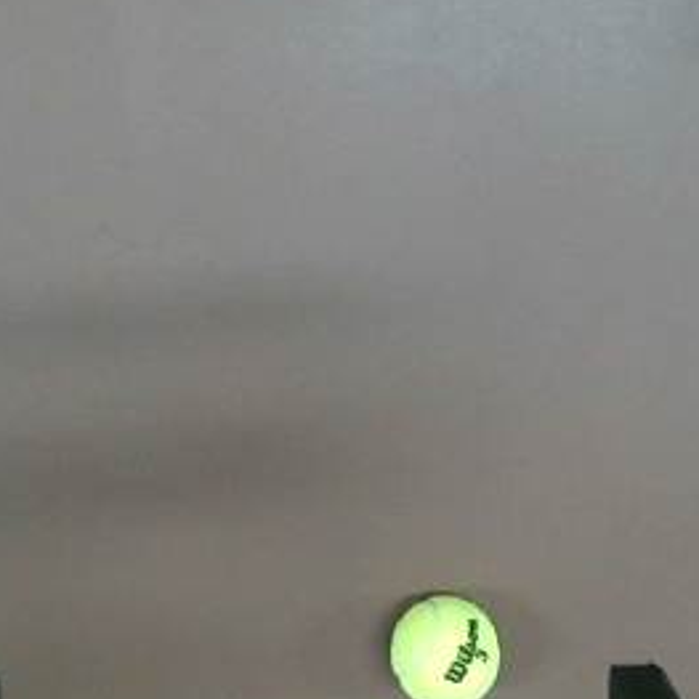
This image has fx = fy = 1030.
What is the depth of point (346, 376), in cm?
64.9
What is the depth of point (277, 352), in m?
0.646
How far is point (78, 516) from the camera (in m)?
0.666
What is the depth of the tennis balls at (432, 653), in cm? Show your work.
Physical span: about 6.9 cm
Edges: (389, 653), (500, 653)
Span in pixels = 500 - 389 = 111 px
Distance = focal length * physical span / span in pixels = 1030 * 6.9 / 111 = 64.0 cm
